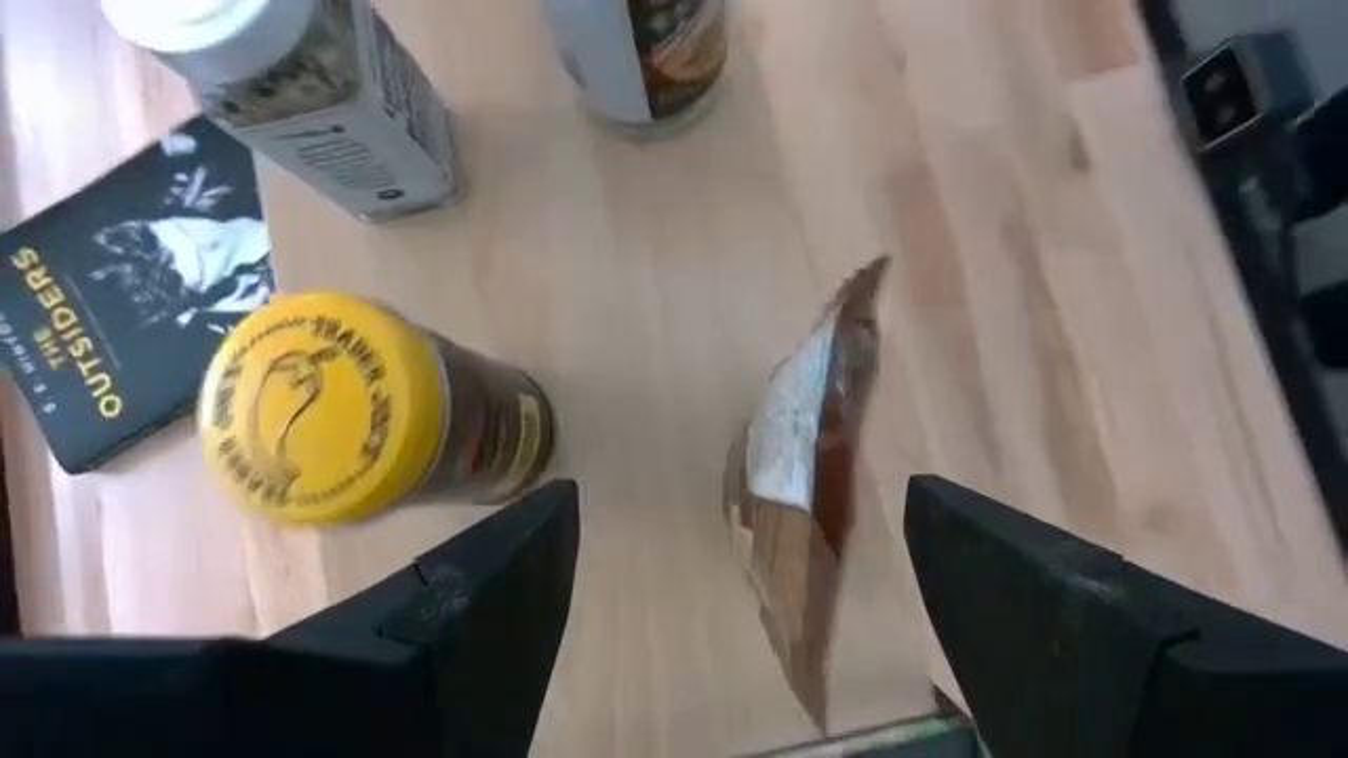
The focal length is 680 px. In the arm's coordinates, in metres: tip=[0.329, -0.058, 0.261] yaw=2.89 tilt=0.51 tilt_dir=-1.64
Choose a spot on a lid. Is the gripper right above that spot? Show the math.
Lid: pixel (217, 38)
Spot straight below the gripper: (750, 494)
Offset right in the image ≈ -0.114 m
Offset up in the image ≈ 0.102 m
Image right, in the arm's axes = (cos(yaw), sin(yaw)) = (cos(2.89), sin(2.89)) = (-0.969, 0.249)
Image up, in the arm's axes = (-sin(yaw), cos(yaw)) = (-0.249, -0.969)
Move = offset right · image right + offset up · image up = -0.114 · (-0.969, 0.249) + 0.102 · (-0.249, -0.969) = (0.085, -0.127) m
Goal = tip + move = (0.329, -0.058) + (0.085, -0.127) = (0.414, -0.185) m
Distance to move = √(0.085² + (-0.127)²) = 0.153 m
Lined up (within 0.02 m)? 0.153 ≥ 0.02, so no
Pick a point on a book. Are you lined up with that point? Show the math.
Book: pixel (137, 264)
Spot straight below the gripper: (750, 494)
Offset right in the image ≈ -0.352 m
Offset up in the image ≈ 0.133 m
Image right, in the arm's axes = (cos(yaw), sin(yaw)) = (cos(2.89), sin(2.89)) = (-0.969, 0.249)
Image up, in the arm's axes = (-sin(yaw), cos(yaw)) = (-0.249, -0.969)
Move = offset right · image right + offset up · image up = -0.352 · (-0.969, 0.249) + 0.133 · (-0.249, -0.969) = (0.308, -0.217) m
Goal = tip + move = (0.329, -0.058) + (0.308, -0.217) = (0.637, -0.275) m
Distance to move = √(0.308² + (-0.217)²) = 0.377 m
Lined up (within 0.02 m)? 0.377 ≥ 0.02, so no
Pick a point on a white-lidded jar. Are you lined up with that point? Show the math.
White-lidded jar: pixel (298, 66)
Spot straight below the gripper: (750, 494)
Offset right in the image ≈ -0.105 m
Offset up in the image ≈ 0.103 m
Image right, in the arm's axes = (cos(yaw), sin(yaw)) = (cos(2.89), sin(2.89)) = (-0.969, 0.249)
Image up, in the arm's axes = (-sin(yaw), cos(yaw)) = (-0.249, -0.969)
Move = offset right · image right + offset up · image up = -0.105 · (-0.969, 0.249) + 0.103 · (-0.249, -0.969) = (0.076, -0.126) m
Goal = tip + move = (0.329, -0.058) + (0.076, -0.126) = (0.405, -0.184) m
Distance to move = √(0.076² + (-0.126)²) = 0.147 m
Lined up (within 0.02 m)? 0.147 ≥ 0.02, so no
